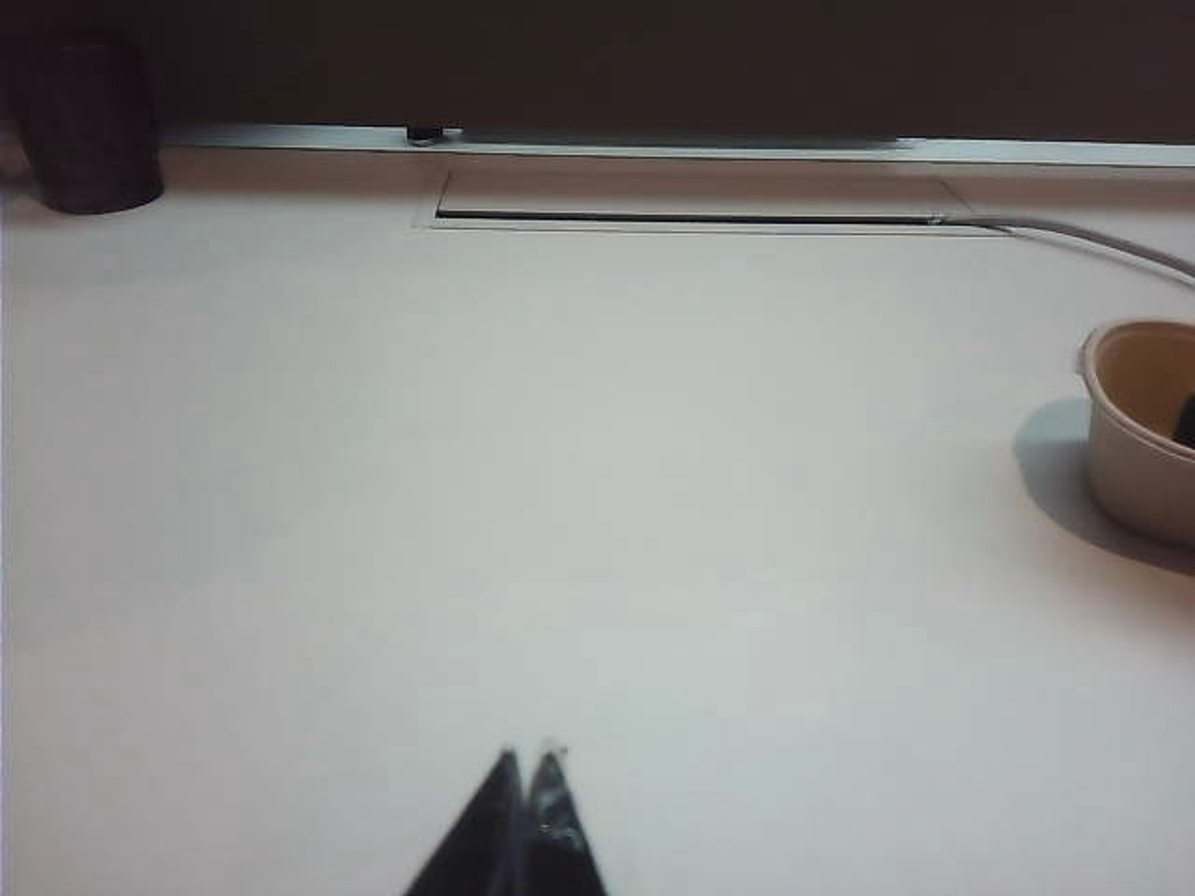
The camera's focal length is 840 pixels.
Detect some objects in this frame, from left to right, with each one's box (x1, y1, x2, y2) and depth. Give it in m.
black cup: [7, 30, 162, 215], 0.500 m
beige bowl: [1079, 319, 1195, 547], 0.353 m

